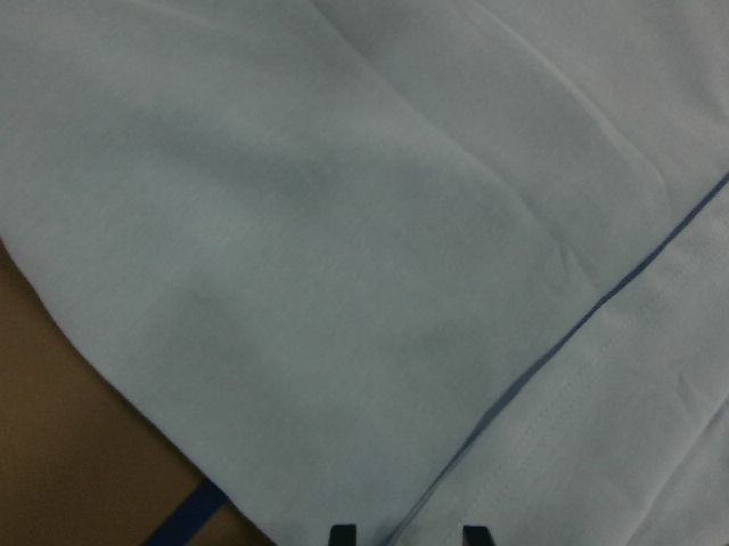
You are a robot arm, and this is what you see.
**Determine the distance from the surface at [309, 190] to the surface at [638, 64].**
15.2 centimetres

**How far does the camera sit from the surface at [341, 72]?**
19.1 centimetres

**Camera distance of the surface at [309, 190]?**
18.2 centimetres

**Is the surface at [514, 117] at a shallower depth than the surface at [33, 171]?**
no

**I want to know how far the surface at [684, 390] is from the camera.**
20.4 centimetres

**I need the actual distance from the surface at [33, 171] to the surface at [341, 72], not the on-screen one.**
10.6 centimetres

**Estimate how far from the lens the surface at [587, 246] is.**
20.4 centimetres

